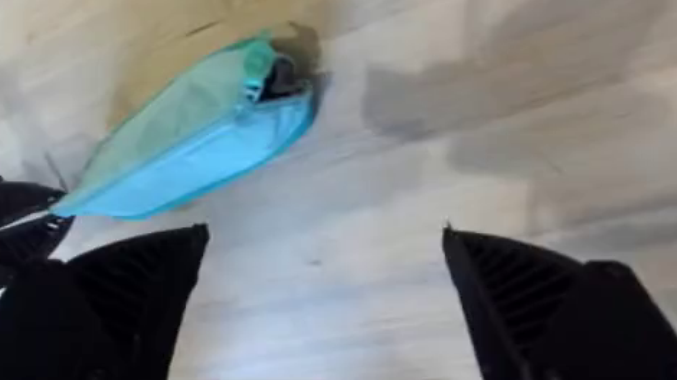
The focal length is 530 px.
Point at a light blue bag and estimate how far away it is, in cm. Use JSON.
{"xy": [231, 112], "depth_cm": 33.0}
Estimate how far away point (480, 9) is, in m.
0.34
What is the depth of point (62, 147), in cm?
50.1
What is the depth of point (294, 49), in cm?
39.6
